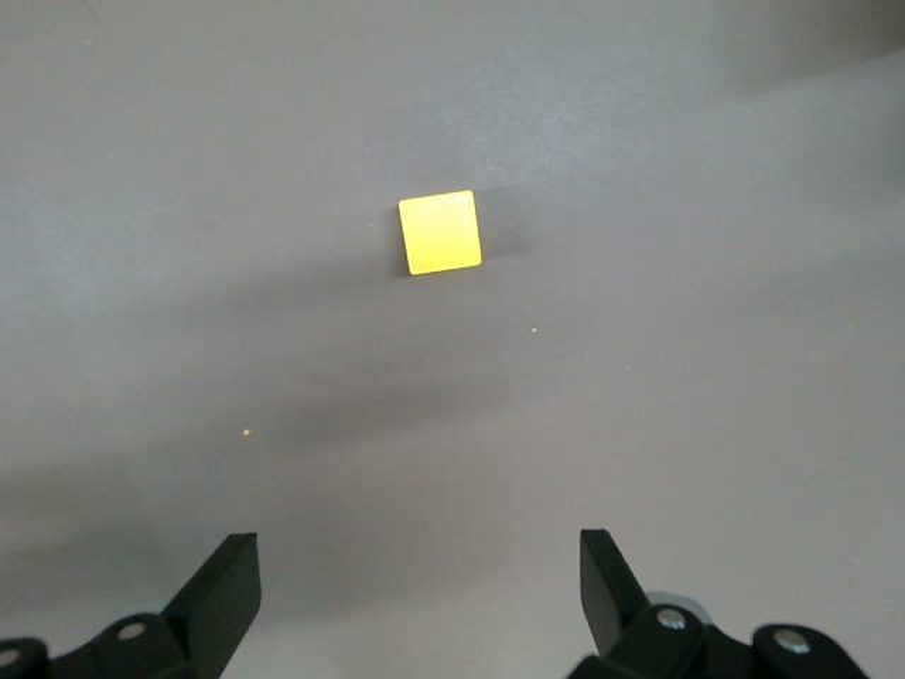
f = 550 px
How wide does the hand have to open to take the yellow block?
about 49 millimeters

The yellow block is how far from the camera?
about 366 millimeters

